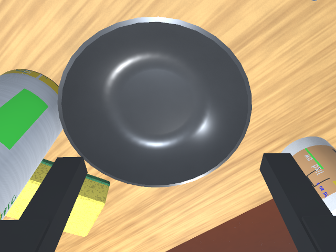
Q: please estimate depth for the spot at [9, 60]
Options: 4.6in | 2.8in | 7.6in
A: 7.6in
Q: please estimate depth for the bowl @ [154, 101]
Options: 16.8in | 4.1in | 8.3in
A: 8.3in
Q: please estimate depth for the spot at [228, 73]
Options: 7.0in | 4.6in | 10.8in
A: 7.0in
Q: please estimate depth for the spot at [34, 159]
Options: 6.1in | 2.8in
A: 6.1in
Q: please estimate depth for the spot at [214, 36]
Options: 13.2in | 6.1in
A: 6.1in
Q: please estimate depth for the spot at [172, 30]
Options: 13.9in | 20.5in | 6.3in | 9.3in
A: 6.3in
